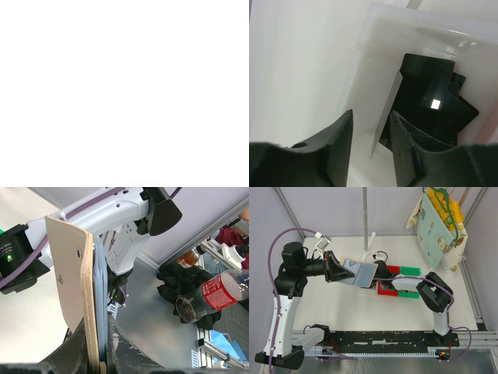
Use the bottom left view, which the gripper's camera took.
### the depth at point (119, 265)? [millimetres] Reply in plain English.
Point (119, 265) sits 571 mm from the camera.

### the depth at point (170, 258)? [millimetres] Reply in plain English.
Point (170, 258) sits 999 mm from the camera.

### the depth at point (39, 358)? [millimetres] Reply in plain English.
Point (39, 358) sits 512 mm from the camera.

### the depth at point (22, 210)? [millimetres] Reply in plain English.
Point (22, 210) sits 706 mm from the camera.

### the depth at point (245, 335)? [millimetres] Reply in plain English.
Point (245, 335) sits 3132 mm from the camera.

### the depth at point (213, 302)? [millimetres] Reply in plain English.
Point (213, 302) sits 799 mm from the camera.

